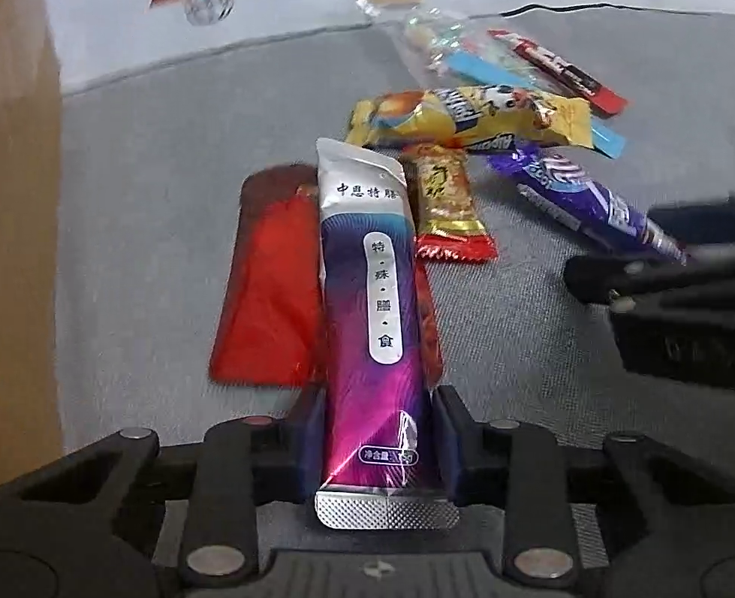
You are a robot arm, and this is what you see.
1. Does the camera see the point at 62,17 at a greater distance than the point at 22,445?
yes
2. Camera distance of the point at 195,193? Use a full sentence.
The point at 195,193 lies at roughly 22.8 cm from the camera.
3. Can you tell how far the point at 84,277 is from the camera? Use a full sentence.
As far as I can tell, the point at 84,277 is 19.4 cm from the camera.
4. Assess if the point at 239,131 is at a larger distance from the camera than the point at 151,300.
yes
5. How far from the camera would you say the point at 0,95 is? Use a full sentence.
The point at 0,95 lies at roughly 15.2 cm from the camera.
